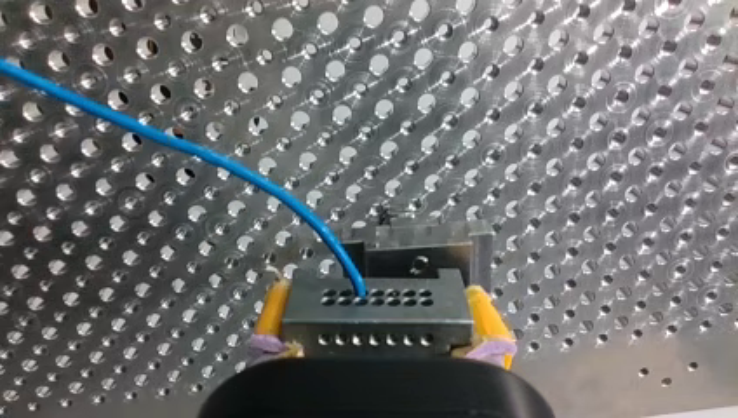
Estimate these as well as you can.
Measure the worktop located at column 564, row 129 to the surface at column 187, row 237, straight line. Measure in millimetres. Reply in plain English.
193 millimetres
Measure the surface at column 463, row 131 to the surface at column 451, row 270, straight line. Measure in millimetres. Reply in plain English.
132 millimetres
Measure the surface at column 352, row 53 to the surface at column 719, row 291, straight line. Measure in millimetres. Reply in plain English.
236 millimetres
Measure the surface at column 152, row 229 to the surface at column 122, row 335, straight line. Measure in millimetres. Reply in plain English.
71 millimetres
